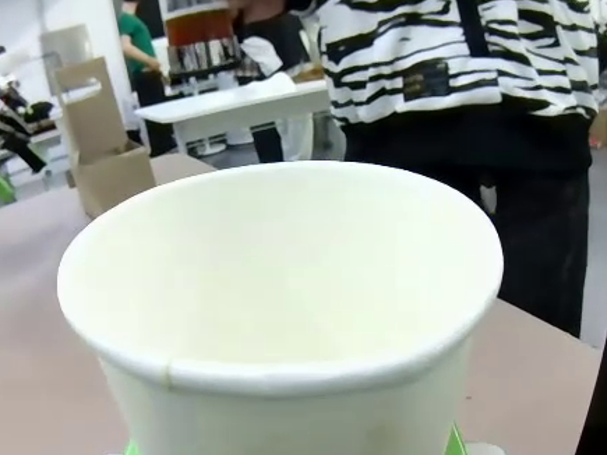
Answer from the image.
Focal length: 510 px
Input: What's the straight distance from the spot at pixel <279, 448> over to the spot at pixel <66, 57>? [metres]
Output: 6.348 m
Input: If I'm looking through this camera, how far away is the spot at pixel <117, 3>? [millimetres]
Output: 5578 mm
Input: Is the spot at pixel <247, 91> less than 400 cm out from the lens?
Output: Yes
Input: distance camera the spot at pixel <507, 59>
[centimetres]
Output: 44.6 cm
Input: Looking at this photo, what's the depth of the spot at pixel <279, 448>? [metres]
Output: 0.066 m
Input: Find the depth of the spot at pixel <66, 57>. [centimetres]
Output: 537.7 cm
